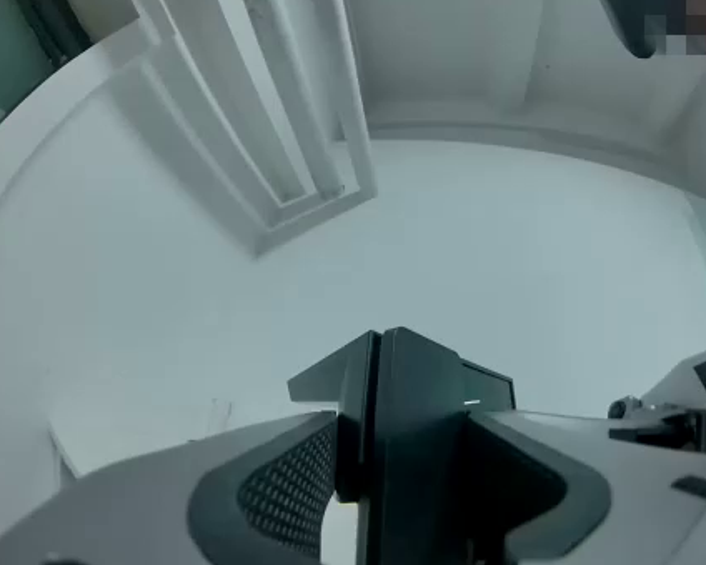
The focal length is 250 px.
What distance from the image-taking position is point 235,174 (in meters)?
1.041

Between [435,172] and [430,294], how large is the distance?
0.718m

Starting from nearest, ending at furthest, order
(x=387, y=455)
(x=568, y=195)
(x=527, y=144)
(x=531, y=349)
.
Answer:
(x=387, y=455) < (x=531, y=349) < (x=568, y=195) < (x=527, y=144)

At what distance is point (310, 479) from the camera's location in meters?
0.069

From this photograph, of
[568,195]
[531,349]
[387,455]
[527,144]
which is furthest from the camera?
[527,144]

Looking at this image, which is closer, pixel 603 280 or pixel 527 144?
pixel 603 280

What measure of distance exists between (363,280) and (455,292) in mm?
365

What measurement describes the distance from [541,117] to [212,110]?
220.2 cm

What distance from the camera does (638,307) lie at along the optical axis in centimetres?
61.7

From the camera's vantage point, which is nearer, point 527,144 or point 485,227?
point 485,227

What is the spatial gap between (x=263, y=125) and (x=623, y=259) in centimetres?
170.8

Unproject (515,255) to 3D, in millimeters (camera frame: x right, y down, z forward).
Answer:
(654, -117, 884)

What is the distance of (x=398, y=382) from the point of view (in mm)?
82

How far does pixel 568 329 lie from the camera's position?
2.269 ft

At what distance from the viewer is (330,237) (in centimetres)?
117.0

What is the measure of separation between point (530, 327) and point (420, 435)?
0.903 metres

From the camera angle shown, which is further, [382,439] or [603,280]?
[603,280]

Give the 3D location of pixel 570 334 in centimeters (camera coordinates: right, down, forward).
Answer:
(77.2, 18.4, 68.1)

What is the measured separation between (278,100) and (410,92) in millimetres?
1445

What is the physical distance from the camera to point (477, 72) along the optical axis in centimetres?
146.6

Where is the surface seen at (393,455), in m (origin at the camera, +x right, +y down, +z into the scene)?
(0.011, 0.056, 0.070)

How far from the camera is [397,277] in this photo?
98.0cm

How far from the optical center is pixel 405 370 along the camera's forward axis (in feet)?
0.282
